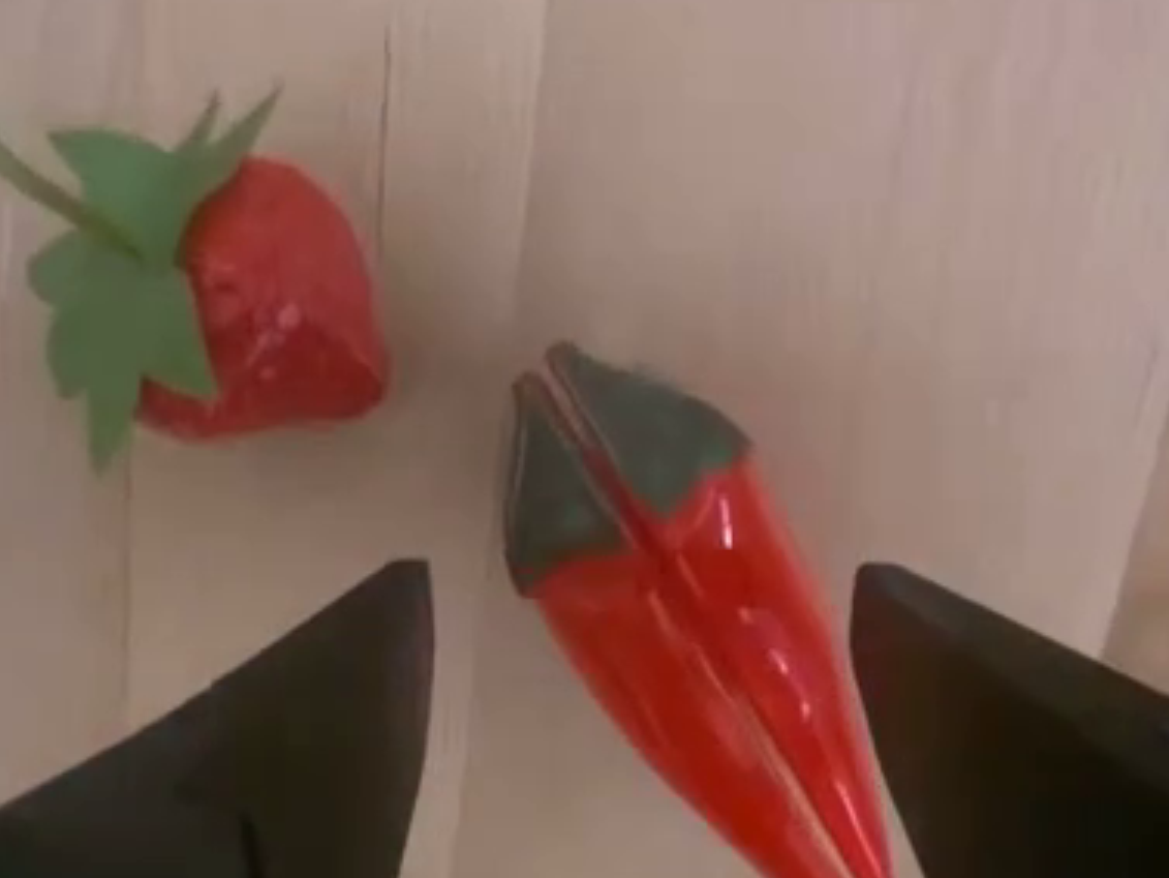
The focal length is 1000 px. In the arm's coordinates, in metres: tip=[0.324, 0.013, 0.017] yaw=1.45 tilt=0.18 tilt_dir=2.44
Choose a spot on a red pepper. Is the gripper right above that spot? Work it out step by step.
Red pepper: at (705, 649)
Spot straight below the gripper: (622, 626)
Offset right in the image ≈ 0.009 m
Offset up in the image ≈ -0.003 m
Image right, in the arm's axes = (cos(yaw), sin(yaw)) = (cos(1.45), sin(1.45)) = (0.121, 0.993)
Image up, in the arm's axes = (-sin(yaw), cos(yaw)) = (-0.993, 0.121)
Move = offset right × image right + offset up × image up = 0.009 × (0.121, 0.993) + (-0.003) × (-0.993, 0.121) = (0.004, 0.009) m
Target = tip + move = (0.324, 0.013) + (0.004, 0.009) = (0.328, 0.022) m
Distance to move = √(0.004² + 0.009²) = 0.010 m
Lined up (within 0.02 m)? 0.010 < 0.02, so yes
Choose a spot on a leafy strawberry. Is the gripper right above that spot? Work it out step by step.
Leafy strawberry: at (212, 299)
Spot straight below the gripper: (622, 626)
Offset right in the image ≈ -0.042 m
Offset up in the image ≈ 0.036 m
Image right, in the arm's axes = (cos(yaw), sin(yaw)) = (cos(1.45), sin(1.45)) = (0.121, 0.993)
Image up, in the arm's axes = (-sin(yaw), cos(yaw)) = (-0.993, 0.121)
Move = offset right × image right + offset up × image up = -0.042 × (0.121, 0.993) + 0.036 × (-0.993, 0.121) = (-0.041, -0.037) m
Target = tip + move = (0.324, 0.013) + (-0.041, -0.037) = (0.283, -0.024) m
Distance to move = √((-0.041)² + (-0.037)²) = 0.055 m
Lined up (within 0.02 m)? 0.055 ≥ 0.02, so no
